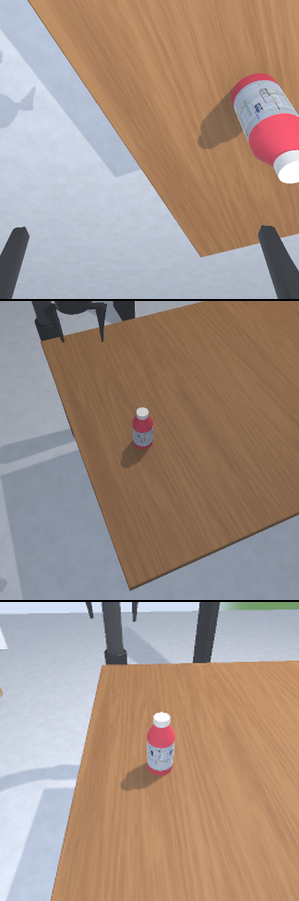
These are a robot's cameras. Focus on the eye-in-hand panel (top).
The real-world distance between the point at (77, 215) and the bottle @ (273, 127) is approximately 1485 mm.
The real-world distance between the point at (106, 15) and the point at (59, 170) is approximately 1188 mm.
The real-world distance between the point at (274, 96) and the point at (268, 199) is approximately 244 mm.
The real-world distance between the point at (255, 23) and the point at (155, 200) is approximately 1334 mm.
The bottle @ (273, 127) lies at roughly 302 mm from the camera.
